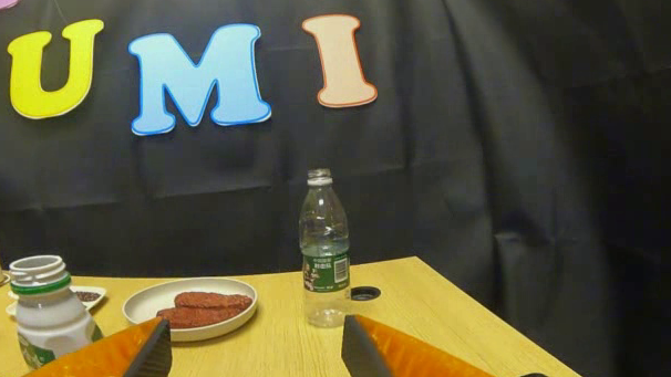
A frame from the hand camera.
- camera range to the spot at (290, 25): 847 mm
- camera depth of the plate at (146, 306): 458 mm
- the spot at (461, 129) observed depth: 876 mm
- the spot at (184, 237) range from camera: 785 mm
